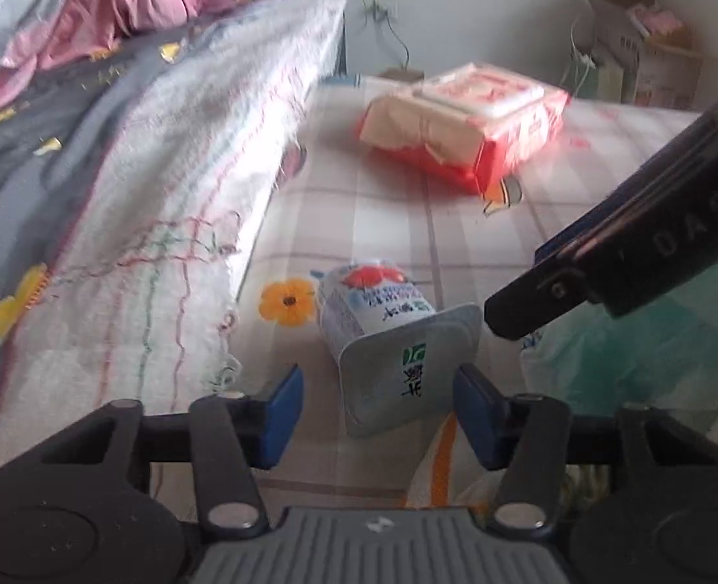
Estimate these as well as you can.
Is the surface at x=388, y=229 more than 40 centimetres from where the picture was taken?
No.
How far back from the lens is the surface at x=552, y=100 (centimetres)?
Approx. 39.2 centimetres.
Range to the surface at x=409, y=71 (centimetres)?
Approx. 148.1 centimetres.
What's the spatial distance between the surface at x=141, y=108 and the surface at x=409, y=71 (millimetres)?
Approx. 1238 millimetres.
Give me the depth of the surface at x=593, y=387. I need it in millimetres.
Approx. 202 millimetres.
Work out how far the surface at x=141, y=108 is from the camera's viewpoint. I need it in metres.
Approx. 0.437 metres.
